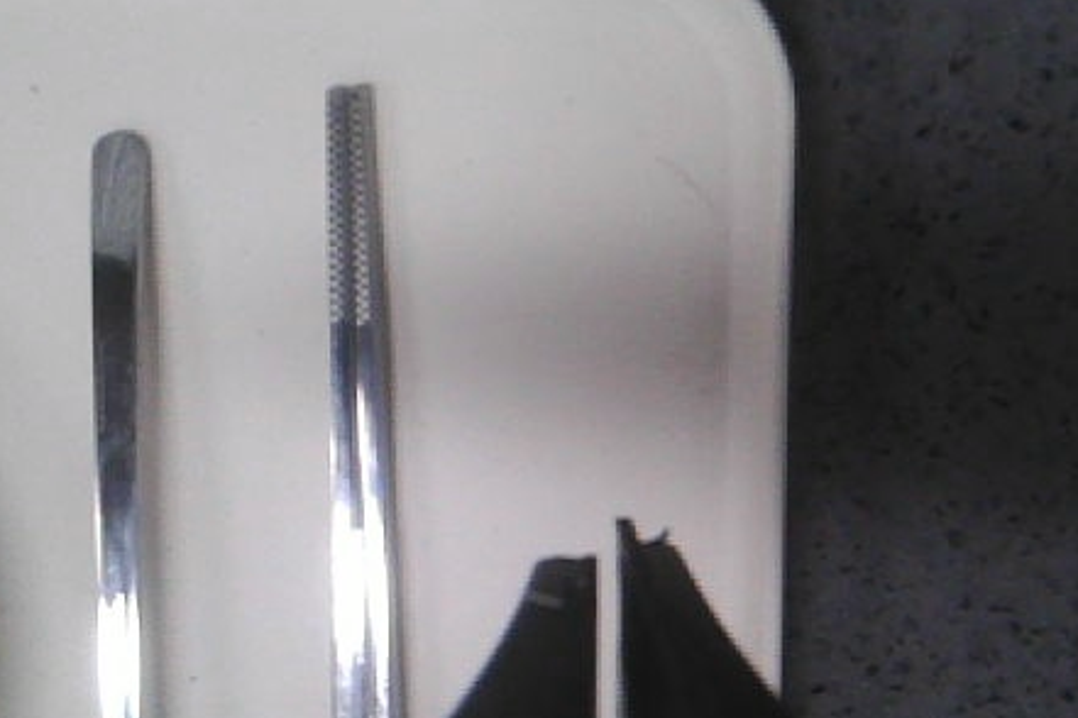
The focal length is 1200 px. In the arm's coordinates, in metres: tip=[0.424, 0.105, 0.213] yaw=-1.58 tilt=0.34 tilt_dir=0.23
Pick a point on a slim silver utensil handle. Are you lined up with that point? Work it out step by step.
Slim silver utensil handle: at (365, 626)
Spot straight below the gripper: (659, 480)
Offset right in the picture ~ -0.053 m
Offset up in the picture ~ -0.025 m
Picture right, in the arm's axes = (cos(yaw), sin(yaw)) = (cos(-1.58), sin(-1.58)) = (-0.009, -1.000)
Picture up, in the arm's axes = (-sin(yaw), cos(yaw)) = (1.000, -0.009)
Move = offset right * picture right + offset up * picture up = -0.053 * (-0.009, -1.000) + (-0.025) * (1.000, -0.009) = (-0.025, 0.053) m
Target = tip + move = (0.424, 0.105) + (-0.025, 0.053) = (0.399, 0.158) m
Distance to move = sqrt((-0.025)**2 + 0.053**2) = 0.059 m
Lined up (within 0.02 m)? 0.059 >= 0.02, so no
